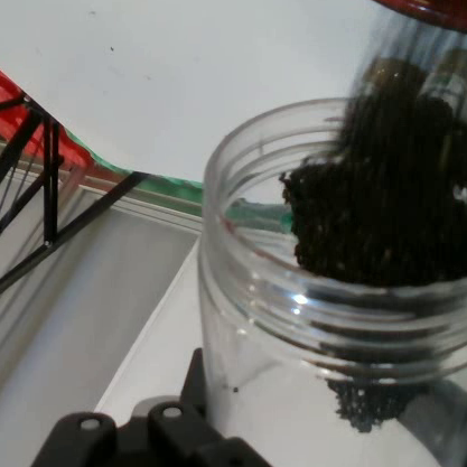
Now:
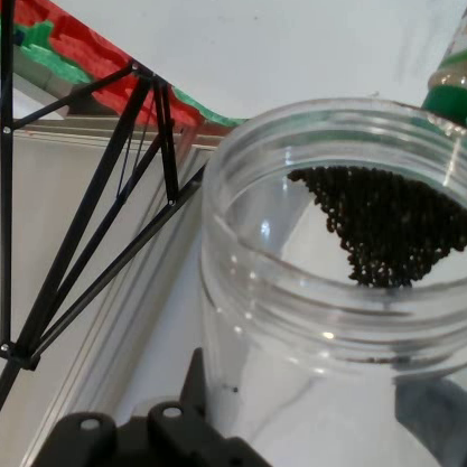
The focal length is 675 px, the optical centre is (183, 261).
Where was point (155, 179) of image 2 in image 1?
[36, 213]
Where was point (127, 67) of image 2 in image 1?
[19, 98]
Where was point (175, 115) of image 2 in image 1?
[65, 153]
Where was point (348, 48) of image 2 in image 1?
[238, 123]
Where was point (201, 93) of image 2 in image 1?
[91, 138]
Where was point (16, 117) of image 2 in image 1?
out of view
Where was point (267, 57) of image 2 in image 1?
[159, 116]
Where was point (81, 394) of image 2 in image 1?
out of view
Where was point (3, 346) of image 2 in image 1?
out of view
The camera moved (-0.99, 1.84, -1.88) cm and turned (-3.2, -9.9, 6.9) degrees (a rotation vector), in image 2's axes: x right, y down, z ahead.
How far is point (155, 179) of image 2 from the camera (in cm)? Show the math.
Match in image 1: (36, 213)
Lens distortion: small
With the camera's turn undone = (36, 213) rotated by (3.2, 9.9, -6.9) degrees = (147, 187)
Shift in x = 147 - 155 = -8 px, too small to triangulate
Depth ~ 125.5 cm
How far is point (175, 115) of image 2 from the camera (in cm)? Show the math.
Match in image 1: (65, 153)
Lens distortion: small
With the camera's turn undone = (65, 153) rotated by (3.2, 9.9, -6.9) degrees = (168, 124)
Shift in y = 124 - 115 = 9 px, too small to triangulate
Depth ~ 113.8 cm
